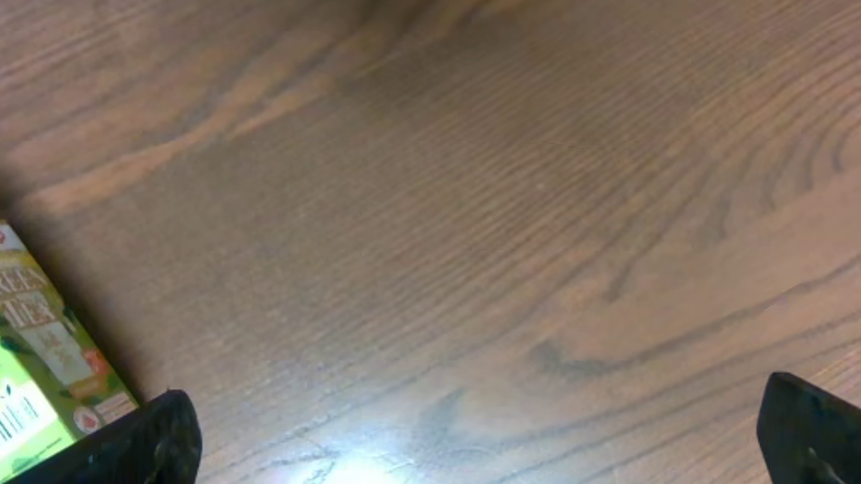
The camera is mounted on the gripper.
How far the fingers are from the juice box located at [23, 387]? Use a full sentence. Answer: The distance separating the juice box located at [23, 387] from the fingertips is 24 centimetres.
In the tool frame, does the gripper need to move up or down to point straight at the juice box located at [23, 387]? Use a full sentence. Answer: In the tool frame, pointing straight at the juice box located at [23, 387] requires the gripper to move down.
